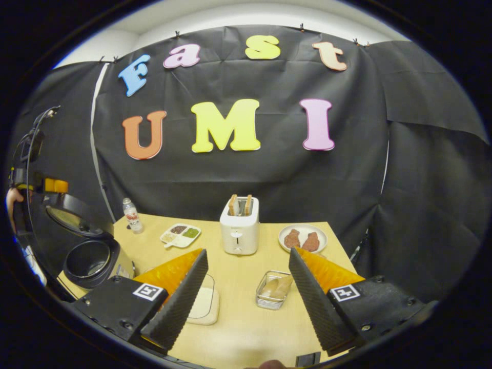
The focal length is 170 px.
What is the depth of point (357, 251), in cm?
91.7
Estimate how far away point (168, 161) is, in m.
0.805
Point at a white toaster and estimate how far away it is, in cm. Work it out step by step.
Position in the image: (240, 226)
Edge pixels: (221, 226), (258, 225)
Span in the image = sqrt((258 - 221)^2 + (226 - 225)^2) = 37 px
Physical span: about 12.1 cm
Distance from the camera = focal length * physical span / span in the image = 170 * 12.1 / 37 = 55.6 cm
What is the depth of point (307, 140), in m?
0.743
